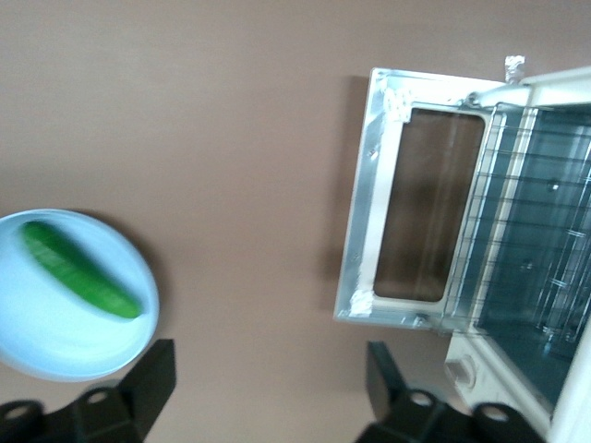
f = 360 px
Question: What distance separates the point at (37, 172) from the camera?
Answer: About 0.412 m from the camera.

Question: What distance is there between the point at (541, 106) and the point at (528, 139)?
Answer: About 0.040 m, straight-line.

Question: Distance of the point at (232, 134) relative to the point at (497, 62)?
Answer: Roughly 0.312 m.

Question: Pick the farther one: the point at (541, 106) or the point at (68, 175).
Answer: The more distant is the point at (68, 175).

Question: Does the point at (497, 62) fall at a range of less than 0.2 m from the camera?
Answer: no

